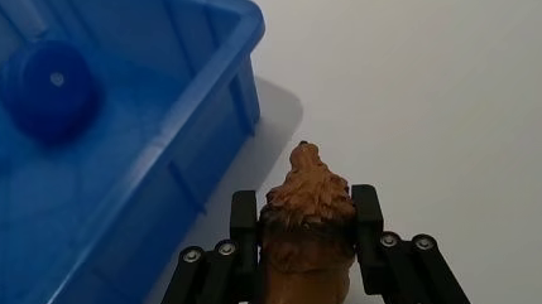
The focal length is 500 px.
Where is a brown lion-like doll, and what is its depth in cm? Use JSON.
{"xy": [307, 216], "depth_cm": 15.7}
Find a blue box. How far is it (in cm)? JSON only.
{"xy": [29, 244], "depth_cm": 23.0}
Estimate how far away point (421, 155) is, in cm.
24.5
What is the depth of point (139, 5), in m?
0.246
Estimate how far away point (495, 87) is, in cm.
26.5
